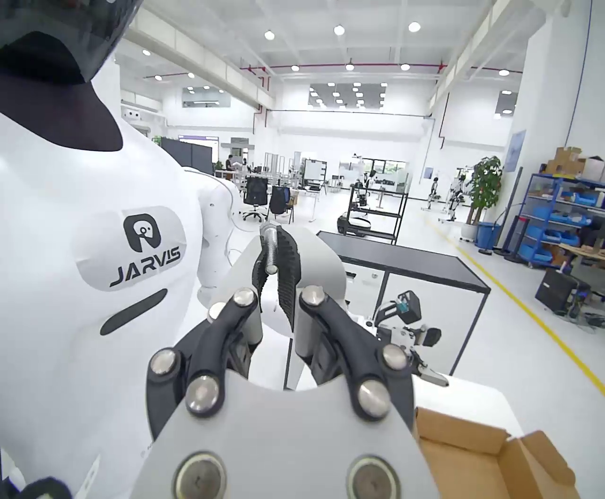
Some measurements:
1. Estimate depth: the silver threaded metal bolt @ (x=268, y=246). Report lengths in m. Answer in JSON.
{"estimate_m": 0.12}
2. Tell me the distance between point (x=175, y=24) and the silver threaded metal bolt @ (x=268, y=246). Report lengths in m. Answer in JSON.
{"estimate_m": 6.49}
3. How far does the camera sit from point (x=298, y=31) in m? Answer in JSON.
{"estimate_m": 4.58}
